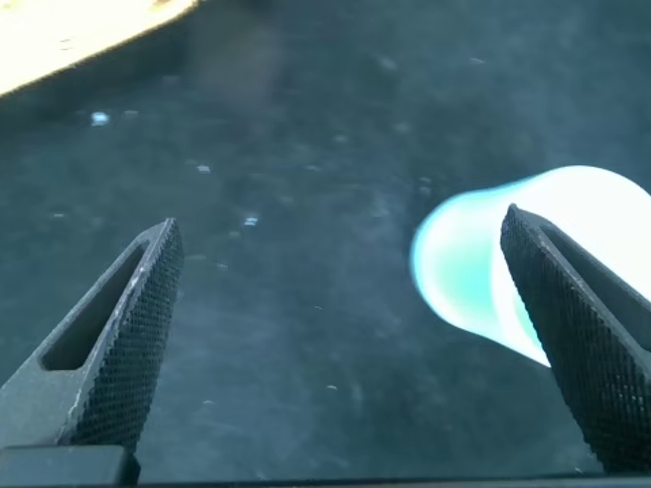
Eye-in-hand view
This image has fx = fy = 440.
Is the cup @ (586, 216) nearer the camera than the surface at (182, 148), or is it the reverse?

cup @ (586, 216)

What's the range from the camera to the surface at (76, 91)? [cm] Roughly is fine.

21

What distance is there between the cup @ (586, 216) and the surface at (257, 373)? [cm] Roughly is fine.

17

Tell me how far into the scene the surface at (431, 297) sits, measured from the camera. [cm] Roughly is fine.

24

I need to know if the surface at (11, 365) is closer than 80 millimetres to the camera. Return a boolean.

False

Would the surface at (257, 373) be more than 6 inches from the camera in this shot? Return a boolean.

True

